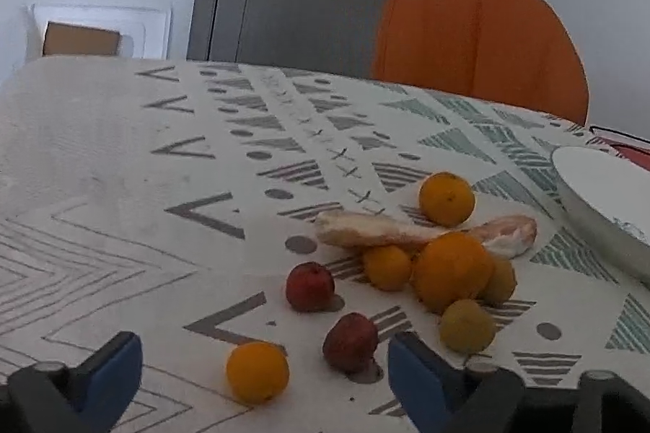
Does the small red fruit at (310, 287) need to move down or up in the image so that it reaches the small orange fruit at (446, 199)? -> up
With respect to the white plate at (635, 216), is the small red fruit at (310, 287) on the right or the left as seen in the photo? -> left
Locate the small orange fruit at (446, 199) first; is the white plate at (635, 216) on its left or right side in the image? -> right
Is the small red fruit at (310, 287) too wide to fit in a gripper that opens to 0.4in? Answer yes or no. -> yes
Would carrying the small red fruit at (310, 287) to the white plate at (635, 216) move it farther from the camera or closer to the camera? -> farther
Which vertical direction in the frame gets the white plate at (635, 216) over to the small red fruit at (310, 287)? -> down
